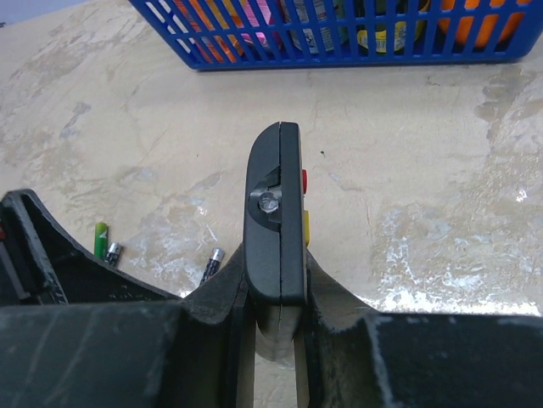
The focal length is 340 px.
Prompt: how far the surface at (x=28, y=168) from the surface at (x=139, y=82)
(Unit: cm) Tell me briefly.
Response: The distance from the surface at (x=28, y=168) to the surface at (x=139, y=82) is 17.4 centimetres.

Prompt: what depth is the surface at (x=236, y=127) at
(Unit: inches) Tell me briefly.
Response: The surface at (x=236, y=127) has a depth from the camera of 13.0 inches.

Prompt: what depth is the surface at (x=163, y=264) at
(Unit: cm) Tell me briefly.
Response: Looking through the camera, the surface at (x=163, y=264) is about 29.1 centimetres away.

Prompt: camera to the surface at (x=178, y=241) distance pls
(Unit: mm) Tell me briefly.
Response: The surface at (x=178, y=241) is at a depth of 296 millimetres.

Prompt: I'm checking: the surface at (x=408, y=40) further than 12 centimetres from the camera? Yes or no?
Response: Yes.

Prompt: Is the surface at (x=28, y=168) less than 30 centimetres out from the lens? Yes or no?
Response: No.

